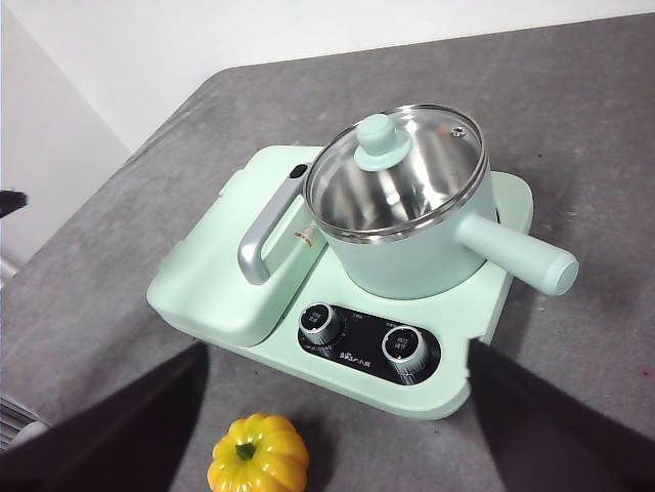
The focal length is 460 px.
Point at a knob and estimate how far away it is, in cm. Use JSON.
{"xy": [319, 323], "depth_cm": 40.0}
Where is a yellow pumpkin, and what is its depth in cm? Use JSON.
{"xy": [262, 456], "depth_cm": 36.5}
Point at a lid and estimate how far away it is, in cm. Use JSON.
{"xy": [403, 168], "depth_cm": 36.5}
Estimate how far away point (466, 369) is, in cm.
34.3
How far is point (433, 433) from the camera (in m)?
0.377
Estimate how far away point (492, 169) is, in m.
0.546
